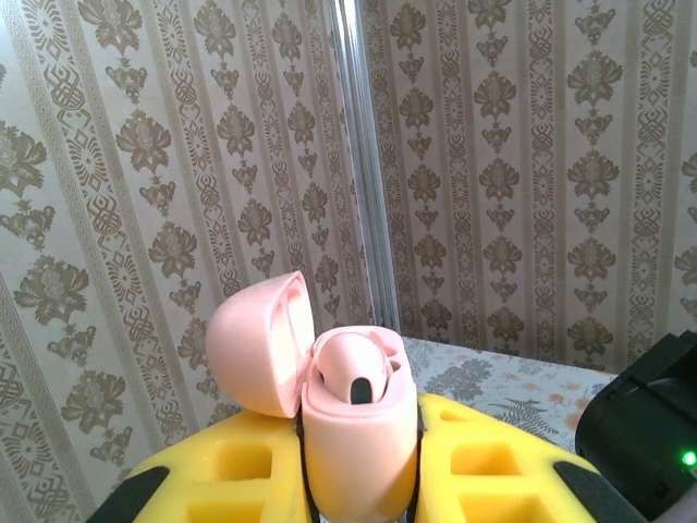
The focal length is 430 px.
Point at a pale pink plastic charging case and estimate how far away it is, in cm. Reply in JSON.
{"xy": [263, 348], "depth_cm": 6.6}
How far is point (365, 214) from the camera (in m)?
0.867
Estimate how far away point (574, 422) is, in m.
0.553
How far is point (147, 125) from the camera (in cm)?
50.7
